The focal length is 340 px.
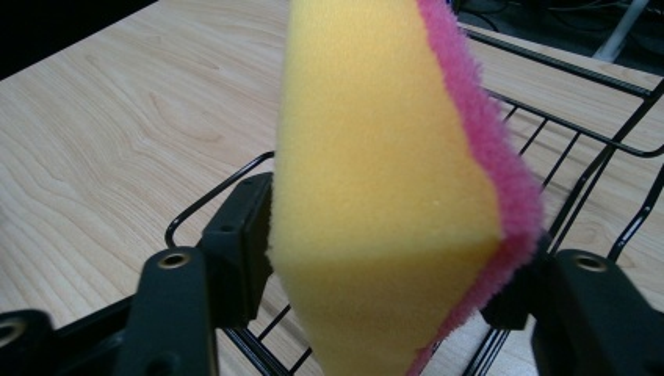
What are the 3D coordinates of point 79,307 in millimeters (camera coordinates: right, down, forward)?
(-140, 67, 187)

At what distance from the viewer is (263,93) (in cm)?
28.4

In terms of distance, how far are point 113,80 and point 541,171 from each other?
1.185ft

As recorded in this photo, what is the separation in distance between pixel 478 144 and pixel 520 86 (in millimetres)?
267

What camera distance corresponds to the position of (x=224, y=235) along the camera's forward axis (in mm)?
73

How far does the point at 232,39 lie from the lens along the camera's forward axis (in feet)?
1.113

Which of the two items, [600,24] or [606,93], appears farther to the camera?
[600,24]

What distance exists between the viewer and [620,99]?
0.798 ft

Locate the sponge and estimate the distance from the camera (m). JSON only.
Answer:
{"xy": [376, 173], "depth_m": 0.039}

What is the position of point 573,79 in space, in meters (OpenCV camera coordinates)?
(0.187, -0.084, 0.260)

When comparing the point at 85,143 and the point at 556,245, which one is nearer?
the point at 556,245

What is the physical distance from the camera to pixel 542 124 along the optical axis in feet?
0.715

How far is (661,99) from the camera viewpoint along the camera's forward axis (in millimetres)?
239

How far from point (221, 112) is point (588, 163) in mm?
261

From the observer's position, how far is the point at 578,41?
1356 millimetres

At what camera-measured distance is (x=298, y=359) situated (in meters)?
0.160

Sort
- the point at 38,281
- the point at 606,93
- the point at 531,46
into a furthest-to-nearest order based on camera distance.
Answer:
1. the point at 531,46
2. the point at 606,93
3. the point at 38,281

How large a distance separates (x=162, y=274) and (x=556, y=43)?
1.715m
